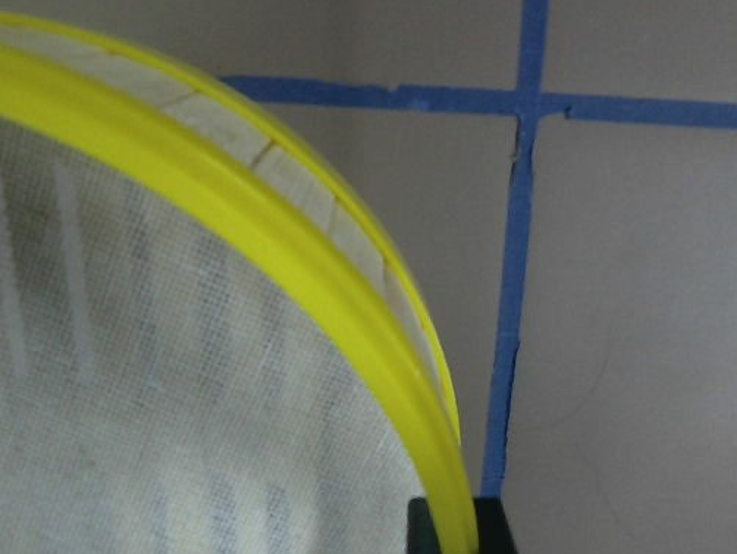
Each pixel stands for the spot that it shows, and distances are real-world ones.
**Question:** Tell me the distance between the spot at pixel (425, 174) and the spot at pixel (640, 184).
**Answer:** About 8.8 centimetres

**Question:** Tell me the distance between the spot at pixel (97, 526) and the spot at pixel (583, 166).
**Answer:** About 21.2 centimetres

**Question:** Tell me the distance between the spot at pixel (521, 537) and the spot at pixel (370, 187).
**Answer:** About 18.2 centimetres

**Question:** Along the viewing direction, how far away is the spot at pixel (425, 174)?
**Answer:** About 27.2 centimetres

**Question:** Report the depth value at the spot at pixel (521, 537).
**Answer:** About 31.9 centimetres

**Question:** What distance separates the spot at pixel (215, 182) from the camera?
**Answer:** About 11.4 centimetres

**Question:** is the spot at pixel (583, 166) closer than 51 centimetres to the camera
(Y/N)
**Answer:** Y

